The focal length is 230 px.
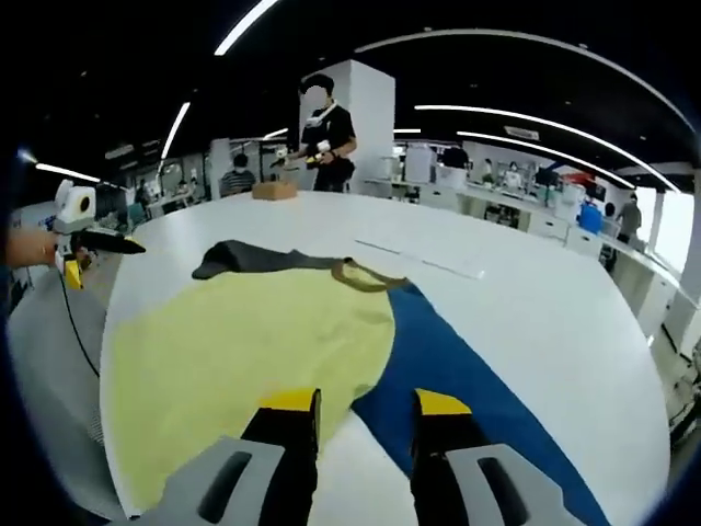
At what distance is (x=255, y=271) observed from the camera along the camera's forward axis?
0.38 metres

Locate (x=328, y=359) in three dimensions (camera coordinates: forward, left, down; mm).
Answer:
(221, 34, 78)

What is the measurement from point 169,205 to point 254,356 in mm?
5670

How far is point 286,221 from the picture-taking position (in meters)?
0.70

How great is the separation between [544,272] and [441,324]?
38.8cm

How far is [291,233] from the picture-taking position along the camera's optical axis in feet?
1.92

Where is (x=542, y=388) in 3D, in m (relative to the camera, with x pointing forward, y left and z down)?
(0.174, -0.195, 0.114)

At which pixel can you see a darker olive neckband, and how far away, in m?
[367,276], 0.366 m

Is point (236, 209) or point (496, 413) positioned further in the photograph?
point (236, 209)

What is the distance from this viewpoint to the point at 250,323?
26.3cm

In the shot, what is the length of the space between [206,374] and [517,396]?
31.6cm

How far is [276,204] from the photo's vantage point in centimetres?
100.8

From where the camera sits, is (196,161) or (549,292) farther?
(196,161)

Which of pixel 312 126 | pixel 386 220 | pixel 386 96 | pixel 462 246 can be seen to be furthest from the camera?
pixel 386 96

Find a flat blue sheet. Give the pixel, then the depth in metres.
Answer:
(471,384), 0.191 metres

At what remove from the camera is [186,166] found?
3.60 meters

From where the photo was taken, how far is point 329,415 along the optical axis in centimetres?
16.7

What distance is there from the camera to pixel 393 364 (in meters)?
0.22

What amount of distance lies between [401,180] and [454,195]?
612 mm
